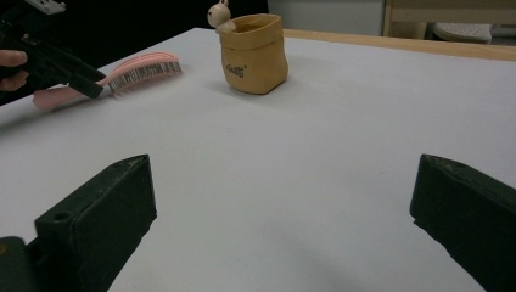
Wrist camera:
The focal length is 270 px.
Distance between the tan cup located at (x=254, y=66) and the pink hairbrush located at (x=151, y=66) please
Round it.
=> 8 inches.
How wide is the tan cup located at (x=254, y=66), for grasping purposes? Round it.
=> 3 inches.
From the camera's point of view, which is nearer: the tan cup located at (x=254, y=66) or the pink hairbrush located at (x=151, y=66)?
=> The tan cup.
